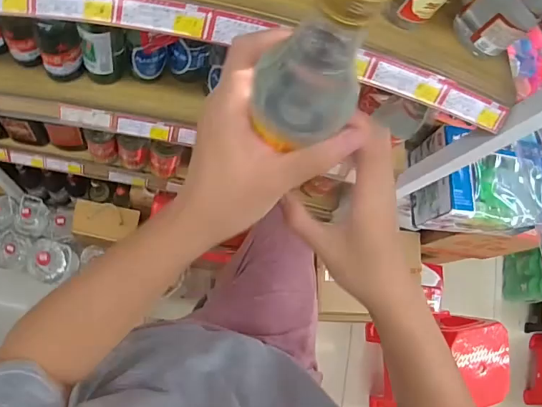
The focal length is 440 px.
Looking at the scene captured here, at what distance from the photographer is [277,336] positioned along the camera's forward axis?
0.694 metres

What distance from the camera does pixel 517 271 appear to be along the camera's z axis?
1915 millimetres

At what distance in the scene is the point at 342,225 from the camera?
0.349m

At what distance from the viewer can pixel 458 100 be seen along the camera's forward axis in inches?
19.33

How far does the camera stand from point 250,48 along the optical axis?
0.857 feet

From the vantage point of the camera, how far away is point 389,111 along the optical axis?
0.668 meters

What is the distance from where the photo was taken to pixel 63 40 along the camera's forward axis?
0.552 meters

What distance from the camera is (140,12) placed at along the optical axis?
0.406 metres

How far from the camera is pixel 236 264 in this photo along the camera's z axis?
898mm
